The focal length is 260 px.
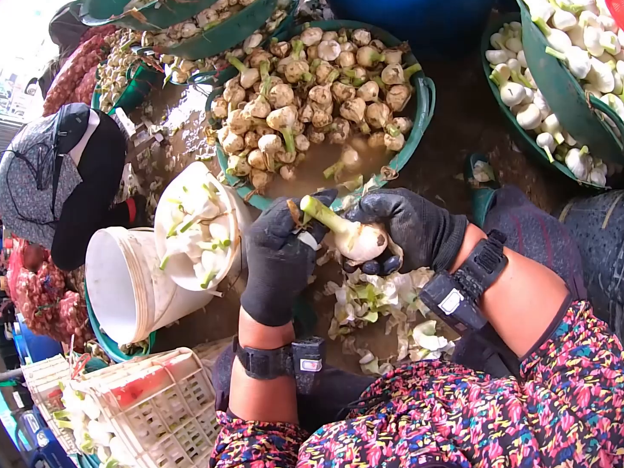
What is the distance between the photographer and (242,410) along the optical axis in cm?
24.4

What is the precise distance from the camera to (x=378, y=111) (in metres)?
0.52

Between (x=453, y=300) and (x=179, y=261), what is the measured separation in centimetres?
64.1

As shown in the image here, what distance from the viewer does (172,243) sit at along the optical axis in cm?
59.8

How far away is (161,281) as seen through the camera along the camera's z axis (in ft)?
1.91

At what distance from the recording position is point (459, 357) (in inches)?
13.40

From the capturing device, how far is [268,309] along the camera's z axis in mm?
252

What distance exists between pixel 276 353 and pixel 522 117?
2.113ft

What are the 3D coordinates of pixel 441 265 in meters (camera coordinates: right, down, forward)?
(0.127, 0.032, 0.238)

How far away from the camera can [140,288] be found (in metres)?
0.51

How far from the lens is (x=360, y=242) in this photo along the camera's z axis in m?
0.25

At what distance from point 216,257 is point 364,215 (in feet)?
1.31

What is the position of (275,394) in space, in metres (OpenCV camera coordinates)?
(-0.045, 0.179, 0.255)

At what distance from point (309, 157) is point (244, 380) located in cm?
48.8

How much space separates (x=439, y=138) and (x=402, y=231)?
545 millimetres

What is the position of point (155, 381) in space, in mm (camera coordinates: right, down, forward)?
(-304, 278, 380)

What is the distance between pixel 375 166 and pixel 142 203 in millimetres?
959

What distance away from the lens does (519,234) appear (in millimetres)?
251
